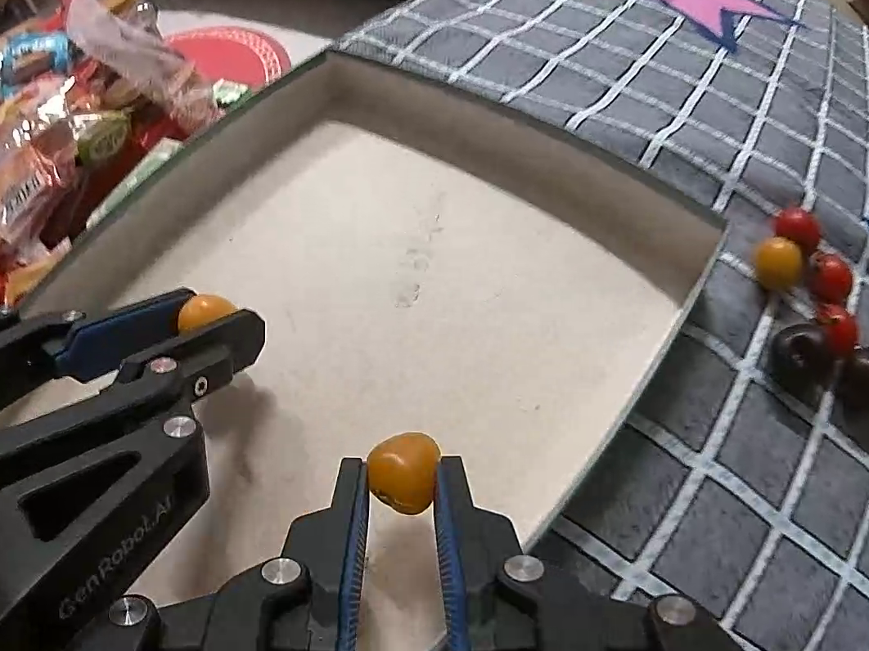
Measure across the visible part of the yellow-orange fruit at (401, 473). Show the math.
Physical span ≈ 2.0 cm
Edges: (395, 511), (408, 432)
Span in the image = √((408 − 395)² + (511 − 432)²) = 80 px
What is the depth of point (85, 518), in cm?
6.7
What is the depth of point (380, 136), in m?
0.229
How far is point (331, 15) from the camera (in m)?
1.359
